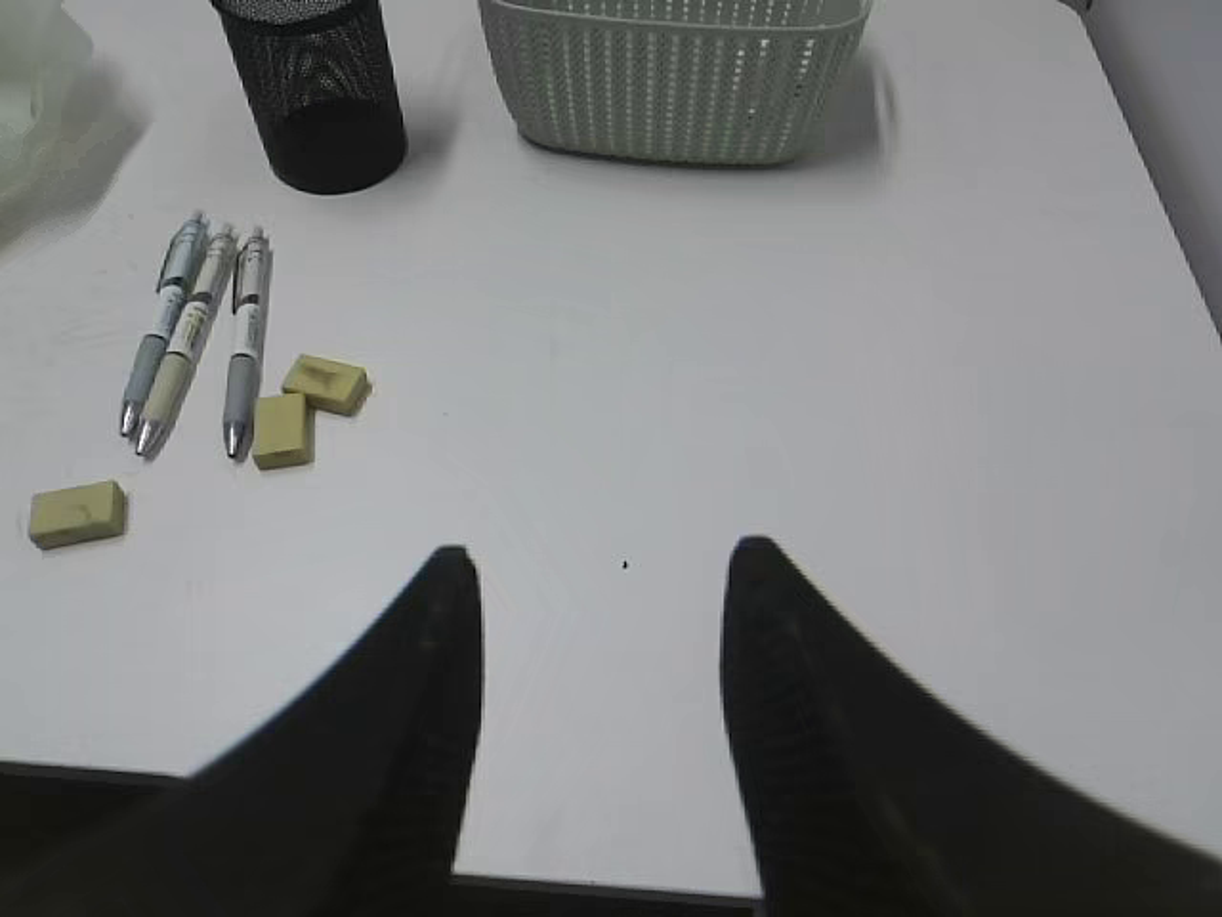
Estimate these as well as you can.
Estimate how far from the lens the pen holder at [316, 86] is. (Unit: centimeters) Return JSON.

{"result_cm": 45}

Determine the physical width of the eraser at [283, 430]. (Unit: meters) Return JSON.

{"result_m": 0.02}

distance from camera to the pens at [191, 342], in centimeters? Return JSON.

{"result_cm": 42}

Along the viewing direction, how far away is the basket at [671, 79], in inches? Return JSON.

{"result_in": 18}

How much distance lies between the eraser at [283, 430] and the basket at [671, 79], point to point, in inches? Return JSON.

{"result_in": 10}

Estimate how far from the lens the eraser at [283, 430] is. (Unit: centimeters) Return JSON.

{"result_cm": 38}

